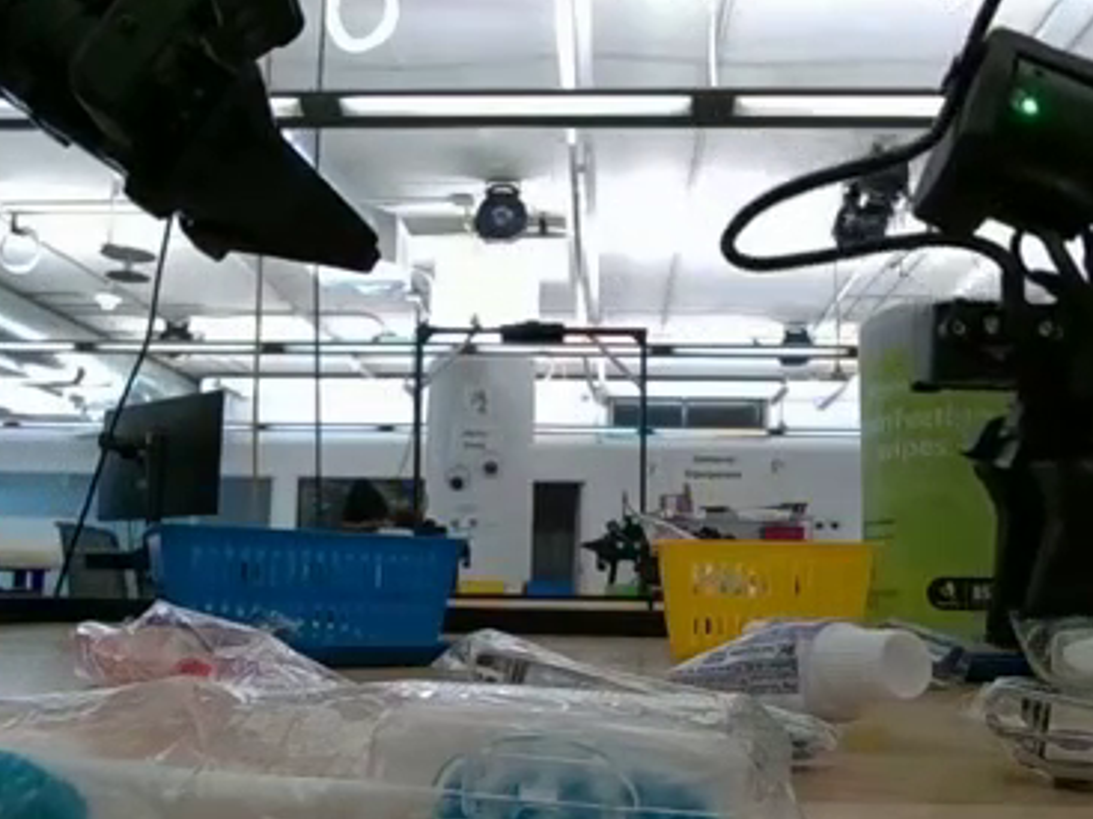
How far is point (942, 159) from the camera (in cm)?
37.3
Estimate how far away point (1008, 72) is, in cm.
35.8
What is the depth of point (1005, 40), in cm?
37.8
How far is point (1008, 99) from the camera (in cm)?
35.5
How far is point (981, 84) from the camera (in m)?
0.356
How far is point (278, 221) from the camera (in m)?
0.383
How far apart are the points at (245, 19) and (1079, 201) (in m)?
0.337
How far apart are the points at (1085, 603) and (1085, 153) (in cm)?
16.4
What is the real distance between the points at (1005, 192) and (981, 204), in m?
0.011
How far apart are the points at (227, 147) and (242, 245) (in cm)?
5.3
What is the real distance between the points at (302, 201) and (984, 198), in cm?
26.6
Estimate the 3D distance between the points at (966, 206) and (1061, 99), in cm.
4.8
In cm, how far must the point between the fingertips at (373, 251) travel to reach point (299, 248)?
3.5
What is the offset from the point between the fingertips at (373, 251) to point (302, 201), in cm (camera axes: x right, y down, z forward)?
-2.3, -1.4, -2.8
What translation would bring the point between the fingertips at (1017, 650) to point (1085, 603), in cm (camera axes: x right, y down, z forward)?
1.2, -2.3, -2.9
